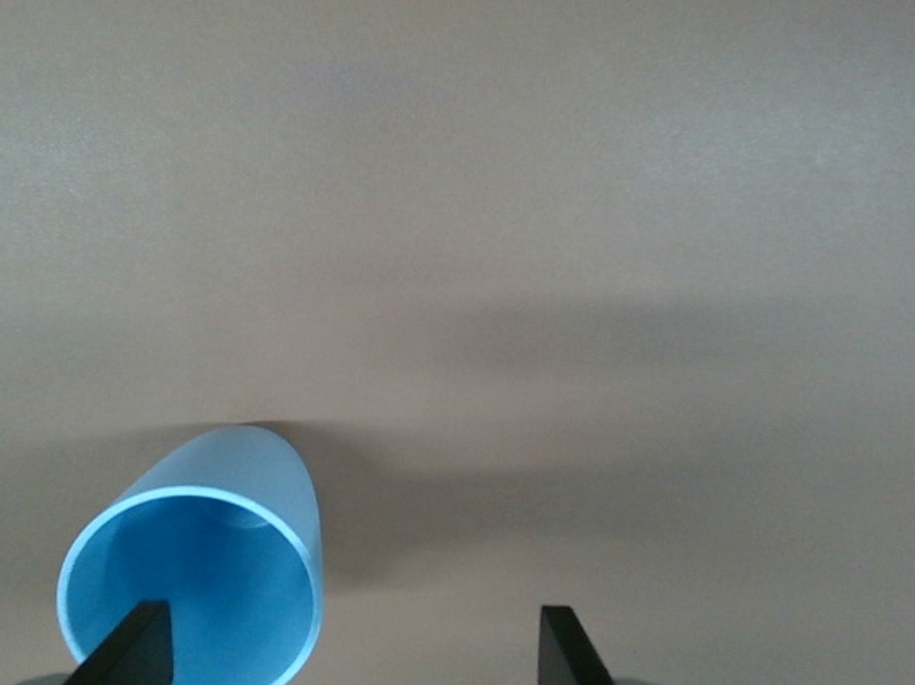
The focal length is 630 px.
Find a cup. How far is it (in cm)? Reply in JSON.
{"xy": [212, 533], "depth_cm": 28.3}
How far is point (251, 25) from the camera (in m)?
0.242
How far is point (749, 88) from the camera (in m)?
0.259
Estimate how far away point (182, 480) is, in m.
0.189
